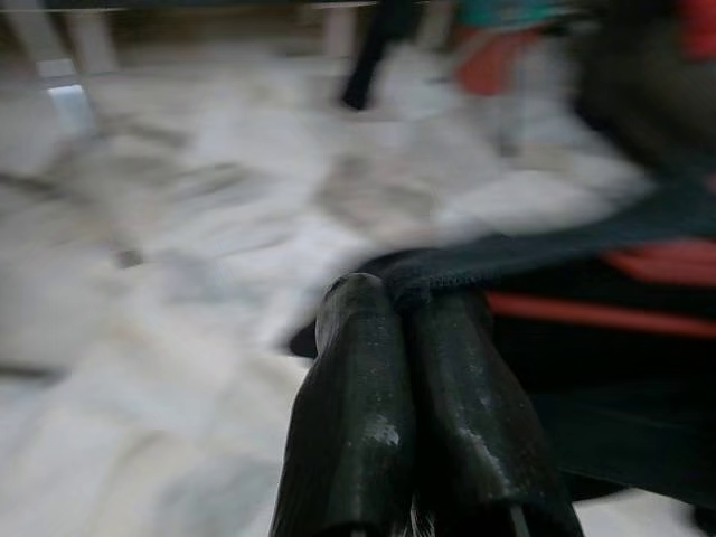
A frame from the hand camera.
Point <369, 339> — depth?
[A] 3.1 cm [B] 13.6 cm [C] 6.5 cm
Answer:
C
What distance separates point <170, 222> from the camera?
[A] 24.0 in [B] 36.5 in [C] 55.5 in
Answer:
B
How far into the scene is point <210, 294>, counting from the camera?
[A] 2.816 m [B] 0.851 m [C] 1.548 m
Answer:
B
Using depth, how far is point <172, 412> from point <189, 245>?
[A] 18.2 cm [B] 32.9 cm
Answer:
B
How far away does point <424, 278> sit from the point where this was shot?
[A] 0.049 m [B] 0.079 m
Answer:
B
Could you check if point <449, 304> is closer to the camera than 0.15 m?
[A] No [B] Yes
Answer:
B
